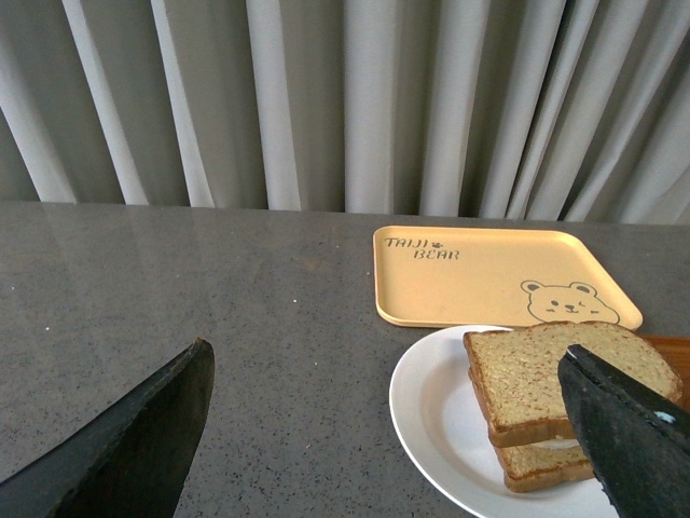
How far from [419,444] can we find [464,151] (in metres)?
0.467

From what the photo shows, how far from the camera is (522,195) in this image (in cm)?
69.4

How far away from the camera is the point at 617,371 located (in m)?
0.087

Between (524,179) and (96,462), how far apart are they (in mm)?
711

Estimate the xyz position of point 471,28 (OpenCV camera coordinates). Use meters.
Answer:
(0.162, -0.302, 0.545)

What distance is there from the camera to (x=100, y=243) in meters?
0.646

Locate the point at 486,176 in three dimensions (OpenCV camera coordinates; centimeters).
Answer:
(23.3, -14.5, 70.3)

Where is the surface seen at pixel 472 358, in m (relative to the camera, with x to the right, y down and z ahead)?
(0.110, 0.080, 0.369)

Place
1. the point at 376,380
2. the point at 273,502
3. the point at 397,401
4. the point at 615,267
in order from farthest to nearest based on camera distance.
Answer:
the point at 615,267
the point at 376,380
the point at 397,401
the point at 273,502

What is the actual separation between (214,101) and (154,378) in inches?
25.04

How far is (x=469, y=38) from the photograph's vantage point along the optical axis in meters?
0.553

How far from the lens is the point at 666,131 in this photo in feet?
2.042

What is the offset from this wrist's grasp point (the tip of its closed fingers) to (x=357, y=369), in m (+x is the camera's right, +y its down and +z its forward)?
(0.004, 0.082, 0.326)

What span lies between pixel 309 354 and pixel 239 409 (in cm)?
9.2

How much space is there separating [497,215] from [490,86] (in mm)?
206

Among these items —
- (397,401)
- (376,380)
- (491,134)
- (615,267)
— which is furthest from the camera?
(491,134)

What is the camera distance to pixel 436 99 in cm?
62.7

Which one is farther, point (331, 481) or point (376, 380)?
point (376, 380)

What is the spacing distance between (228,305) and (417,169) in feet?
1.279

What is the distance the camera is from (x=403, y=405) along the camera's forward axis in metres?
0.358

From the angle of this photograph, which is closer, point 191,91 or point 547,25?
point 547,25

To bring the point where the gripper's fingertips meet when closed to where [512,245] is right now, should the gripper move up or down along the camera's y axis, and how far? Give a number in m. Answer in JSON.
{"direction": "up", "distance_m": 0.051}

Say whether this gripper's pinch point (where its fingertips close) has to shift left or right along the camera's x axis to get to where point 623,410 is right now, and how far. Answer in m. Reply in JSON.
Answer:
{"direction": "right", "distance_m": 0.043}

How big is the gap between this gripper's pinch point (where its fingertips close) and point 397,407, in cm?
27.1

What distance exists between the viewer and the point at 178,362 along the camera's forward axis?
0.288 feet

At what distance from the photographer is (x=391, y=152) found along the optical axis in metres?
0.667
